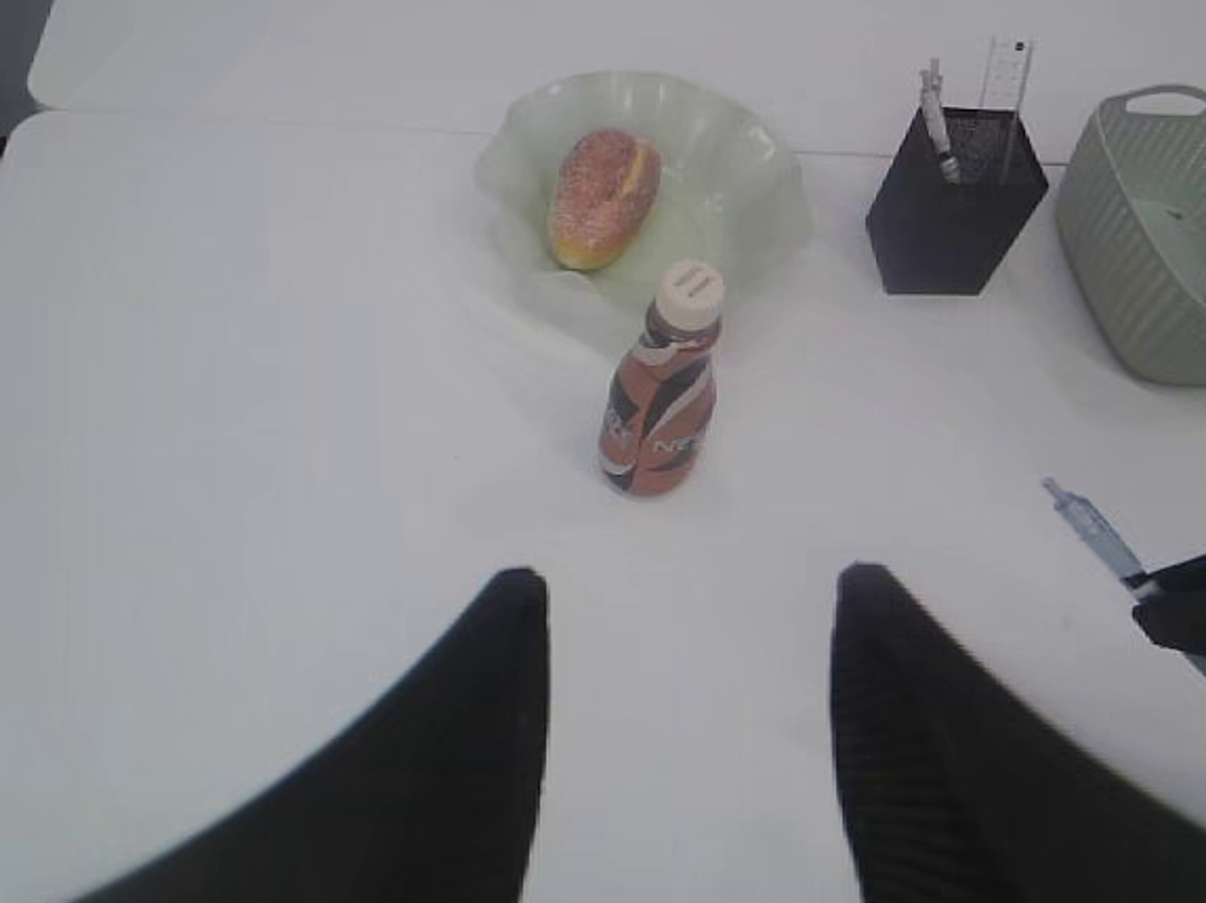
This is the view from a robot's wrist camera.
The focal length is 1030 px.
How distant is the black pen holder @ (959, 223) from the green basket @ (1200, 238)?
(a) 17.6 cm
(b) 26.4 cm
(c) 59.1 cm
(d) 39.5 cm
b

Is it the green basket or the black pen holder that's farther from the camera?
(a) the black pen holder
(b) the green basket
b

Jaw opening for the black pen holder?
(a) 17.9 cm
(b) 9.5 cm
b

